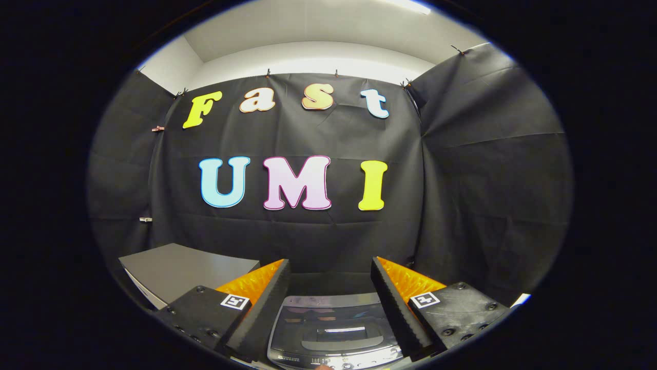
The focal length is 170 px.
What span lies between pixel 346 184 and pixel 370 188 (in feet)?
0.45

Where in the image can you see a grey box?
(190,270)

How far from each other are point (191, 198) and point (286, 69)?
1.18 meters

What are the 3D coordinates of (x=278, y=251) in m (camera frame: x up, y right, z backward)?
(-0.366, -0.287, -0.832)

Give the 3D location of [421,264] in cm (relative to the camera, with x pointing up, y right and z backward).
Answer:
(-52.4, 56.4, -85.6)

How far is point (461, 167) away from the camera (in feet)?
2.23

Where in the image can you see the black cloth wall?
(487, 180)

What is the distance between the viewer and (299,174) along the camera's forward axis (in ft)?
2.85

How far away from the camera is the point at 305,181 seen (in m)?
0.87

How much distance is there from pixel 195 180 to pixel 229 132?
380 mm

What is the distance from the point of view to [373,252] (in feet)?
2.91

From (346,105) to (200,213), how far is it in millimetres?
1159

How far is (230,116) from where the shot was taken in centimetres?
79.4

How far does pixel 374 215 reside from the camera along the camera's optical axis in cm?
90.9

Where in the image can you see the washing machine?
[333, 334]

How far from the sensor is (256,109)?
0.83 metres

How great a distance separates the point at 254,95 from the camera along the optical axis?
82.5 cm
